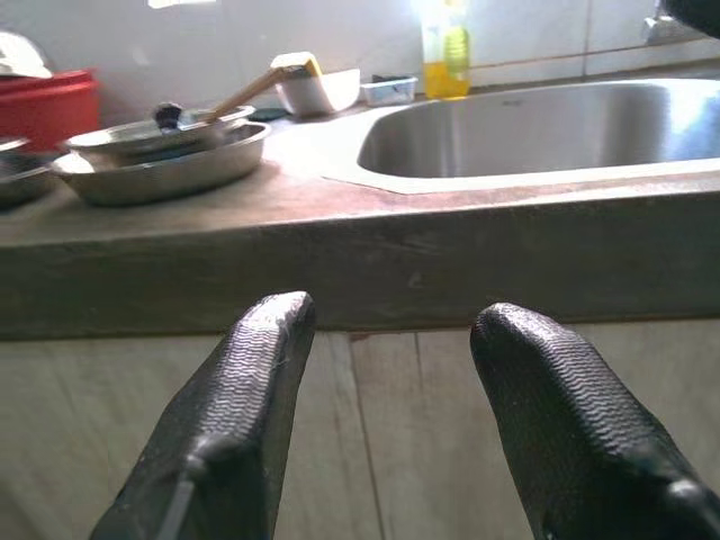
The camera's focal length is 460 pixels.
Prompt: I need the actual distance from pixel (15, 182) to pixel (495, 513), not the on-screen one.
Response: ~52.8 centimetres

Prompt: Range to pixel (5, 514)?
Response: ~50.4 centimetres

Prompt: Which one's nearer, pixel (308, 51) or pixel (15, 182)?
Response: pixel (15, 182)

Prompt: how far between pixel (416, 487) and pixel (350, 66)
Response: ~65.0 centimetres

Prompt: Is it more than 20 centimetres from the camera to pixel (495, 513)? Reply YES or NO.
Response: YES

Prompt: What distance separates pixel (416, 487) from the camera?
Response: ~41.4 centimetres

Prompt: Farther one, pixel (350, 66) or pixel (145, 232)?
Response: pixel (350, 66)

